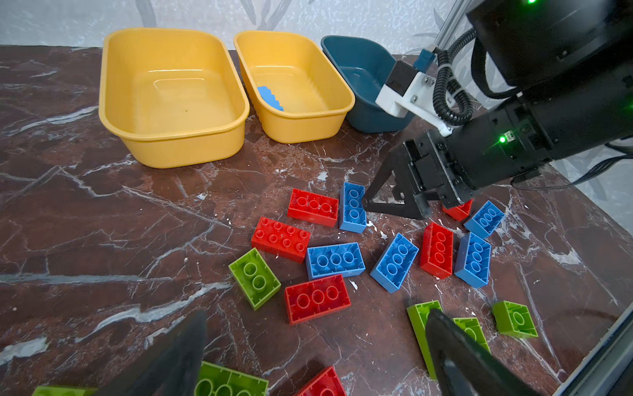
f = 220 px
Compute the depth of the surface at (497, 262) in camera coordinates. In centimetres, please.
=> 33.2 cm
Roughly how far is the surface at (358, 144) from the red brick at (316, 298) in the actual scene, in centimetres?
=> 27.1 cm
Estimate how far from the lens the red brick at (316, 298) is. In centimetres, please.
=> 23.5 cm
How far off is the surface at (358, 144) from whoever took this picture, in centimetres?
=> 41.2 cm
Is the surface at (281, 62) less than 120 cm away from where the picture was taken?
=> Yep
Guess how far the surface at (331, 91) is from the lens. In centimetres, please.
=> 42.5 cm
